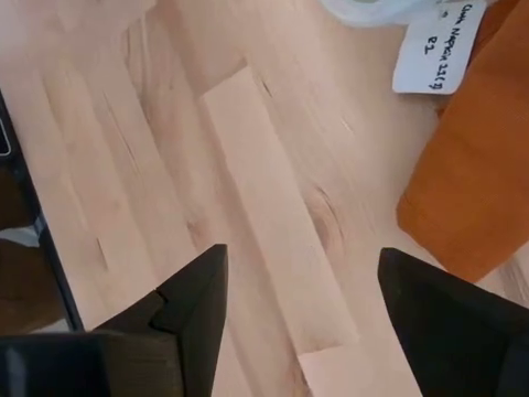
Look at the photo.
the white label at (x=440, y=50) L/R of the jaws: right
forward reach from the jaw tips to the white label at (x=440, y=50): 9.8 cm
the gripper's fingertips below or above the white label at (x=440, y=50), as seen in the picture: below
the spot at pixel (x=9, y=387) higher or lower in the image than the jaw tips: lower
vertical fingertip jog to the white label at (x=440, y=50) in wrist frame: up 6.4 cm
